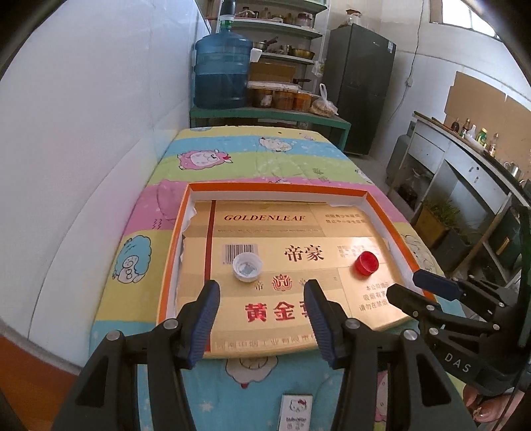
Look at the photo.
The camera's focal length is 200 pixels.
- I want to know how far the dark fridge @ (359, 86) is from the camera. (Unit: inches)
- approximately 56.7 in
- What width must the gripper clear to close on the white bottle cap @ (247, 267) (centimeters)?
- approximately 3.1 cm
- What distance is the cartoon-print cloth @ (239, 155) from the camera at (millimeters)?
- approximately 440 mm
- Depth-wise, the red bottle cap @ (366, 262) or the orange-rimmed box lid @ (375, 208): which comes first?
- the red bottle cap
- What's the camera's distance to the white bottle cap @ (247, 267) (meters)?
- approximately 0.213 m
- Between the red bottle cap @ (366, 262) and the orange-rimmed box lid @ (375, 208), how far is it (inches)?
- approximately 4.8 in
